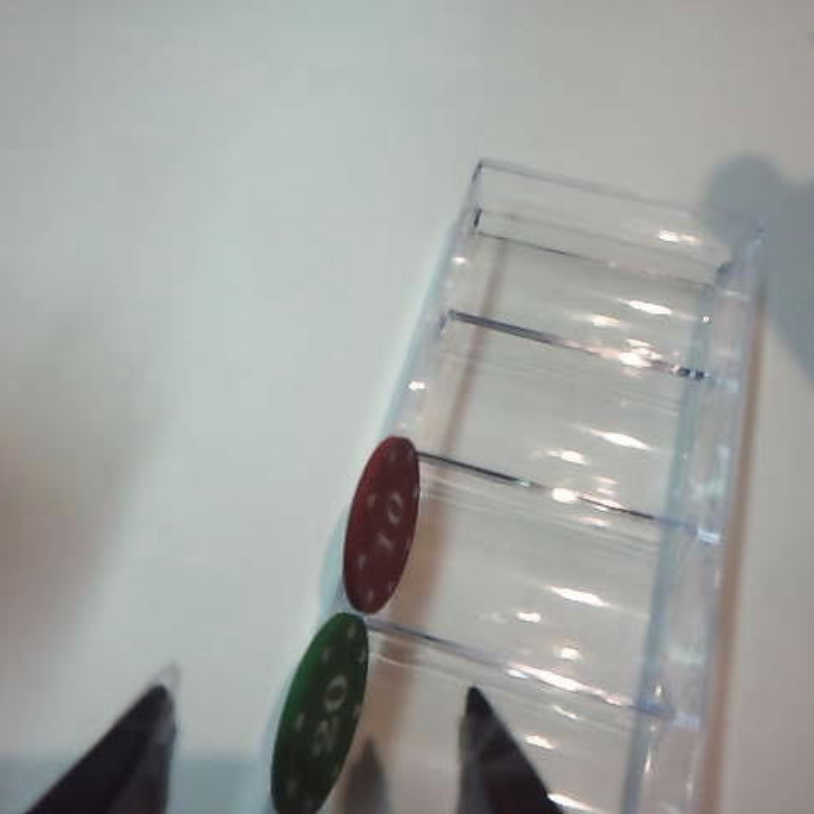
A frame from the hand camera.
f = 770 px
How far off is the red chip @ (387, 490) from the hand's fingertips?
6.9 centimeters.

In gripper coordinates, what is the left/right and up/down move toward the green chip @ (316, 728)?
Left 0.4 centimeters / down 4.1 centimeters.

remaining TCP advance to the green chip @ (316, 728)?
3.1 centimeters.

